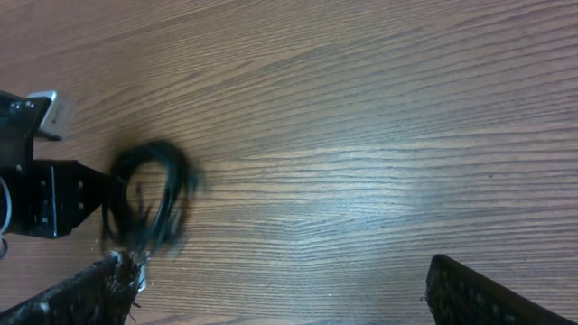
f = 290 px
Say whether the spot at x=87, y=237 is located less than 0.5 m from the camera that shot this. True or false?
True
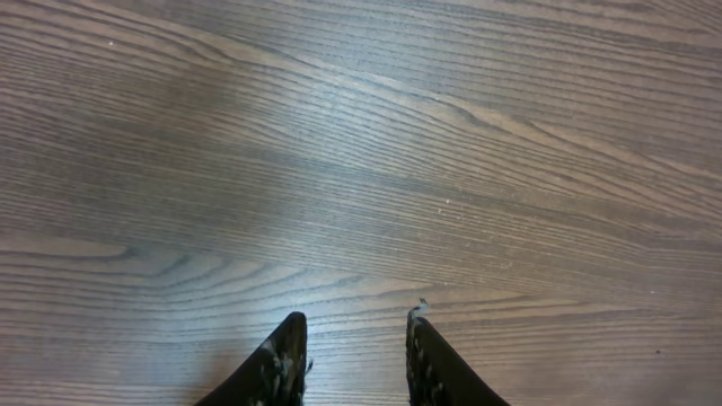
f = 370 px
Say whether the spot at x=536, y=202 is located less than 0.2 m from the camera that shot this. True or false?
False
